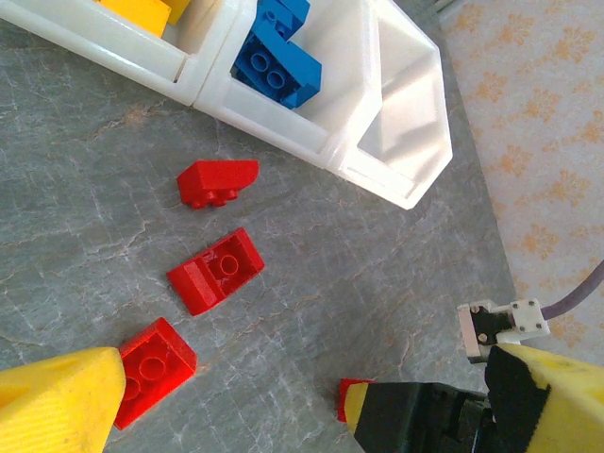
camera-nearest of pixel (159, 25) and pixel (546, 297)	Pixel (159, 25)
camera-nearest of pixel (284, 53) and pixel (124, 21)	Pixel (124, 21)
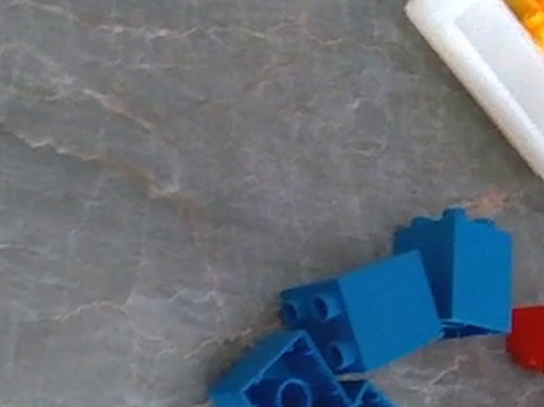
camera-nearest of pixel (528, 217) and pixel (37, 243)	Pixel (37, 243)
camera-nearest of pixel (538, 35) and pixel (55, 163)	Pixel (55, 163)
